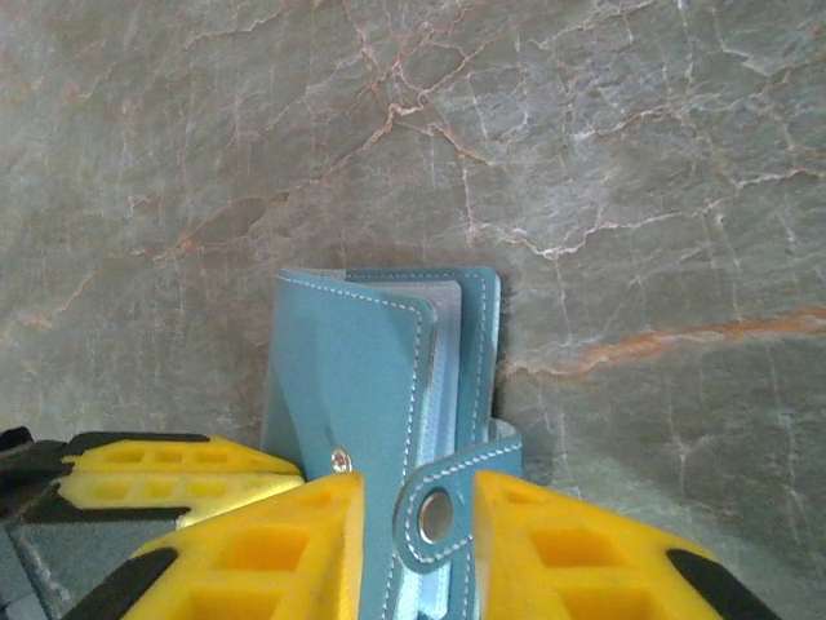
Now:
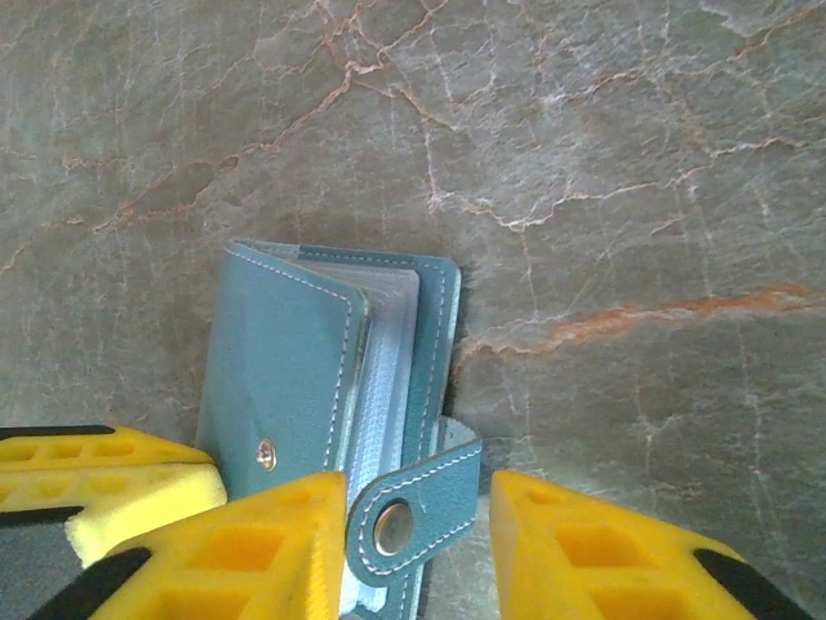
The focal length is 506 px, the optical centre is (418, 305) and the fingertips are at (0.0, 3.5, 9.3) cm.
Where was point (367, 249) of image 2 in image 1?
[410, 267]
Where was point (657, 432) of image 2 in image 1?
[690, 451]
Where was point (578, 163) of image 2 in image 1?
[609, 194]
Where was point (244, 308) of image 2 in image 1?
[299, 326]
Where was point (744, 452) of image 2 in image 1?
[778, 473]
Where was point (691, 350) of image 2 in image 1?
[721, 372]
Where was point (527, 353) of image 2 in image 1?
[561, 374]
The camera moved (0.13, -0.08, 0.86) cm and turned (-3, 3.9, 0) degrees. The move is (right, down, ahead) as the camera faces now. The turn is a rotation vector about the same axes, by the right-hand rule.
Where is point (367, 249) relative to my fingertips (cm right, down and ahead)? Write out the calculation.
Match in image 1: (410, 267)
Lens distortion: small
Without the rotation = (410, 267) rotated by (3, -3.9, 0) degrees = (375, 240)
Parallax in y = 240 - 249 = -9 px, too small to triangulate
Estimated depth ≈ 15.0 cm
Right of the camera = (x - centre x) · depth / focal length = (367 - 418) · 15.0 / 506 = -1.5 cm
Down from the camera = (y - centre y) · depth / focal length = (249 - 305) · 15.0 / 506 = -1.7 cm
From the fingertips = (right, down, depth) - fingertips = (-1.5, -1.7, 15.0) - (0.0, 3.5, 9.3) = (-1.5, -5.2, 5.7) cm
If I closed now, would that point be between the fingertips? no
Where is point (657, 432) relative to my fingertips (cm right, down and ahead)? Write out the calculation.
Match in image 1: (690, 451)
Lens distortion: small, but the parallax is too slight for a reliable depth
Estimated depth ≈ 11.0 cm
Right of the camera = (x - centre x) · depth / focal length = (657 - 418) · 11.0 / 506 = 5.2 cm
Down from the camera = (y - centre y) · depth / focal length = (432 - 305) · 11.0 / 506 = 2.8 cm
From the fingertips = (right, down, depth) - fingertips = (5.2, 2.8, 11.0) - (0.0, 3.5, 9.3) = (5.2, -0.7, 1.7) cm
If I closed now, would that point be between the fingertips? no
